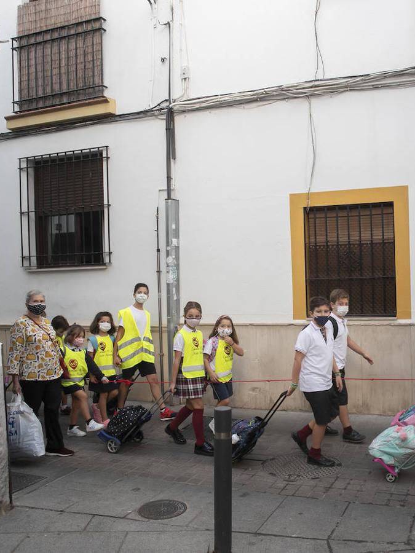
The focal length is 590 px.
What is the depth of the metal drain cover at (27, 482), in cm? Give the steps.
Endpoints: (10, 474), (46, 478)
Physical span ≈ 32.6 cm
Span in pixels = √((46 - 10)² + (478 - 474)²) = 36 px
Depth = focal length · physical span / span in pixels = 590 · 32.6 / 36 = 534.3 cm
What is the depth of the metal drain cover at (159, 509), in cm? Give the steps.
Endpoints: (136, 511), (187, 508)
Physical span ≈ 39.7 cm
Span in pixels = √((187 - 136)² + (511 - 508)²) = 51 px
Depth = focal length · physical span / span in pixels = 590 · 39.7 / 51 = 459.3 cm
